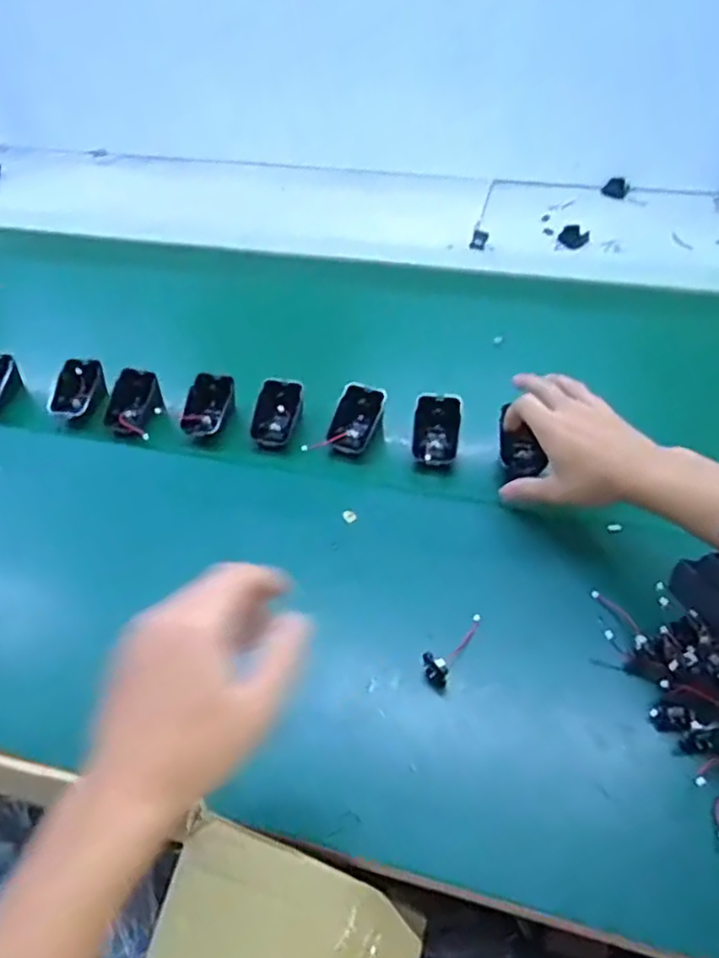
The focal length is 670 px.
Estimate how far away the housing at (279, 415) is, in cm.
67.4
